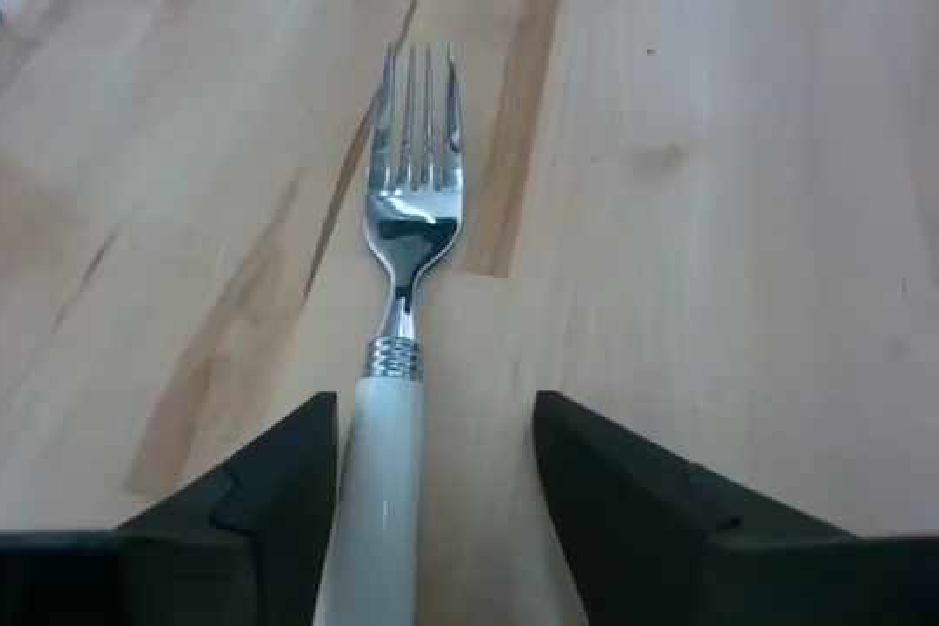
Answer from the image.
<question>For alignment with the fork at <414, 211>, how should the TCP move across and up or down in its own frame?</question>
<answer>You'd move 0.2 in to the left and 1.4 in up.</answer>
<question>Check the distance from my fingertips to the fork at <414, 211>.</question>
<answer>Around 1.8 in, I'd say.</answer>
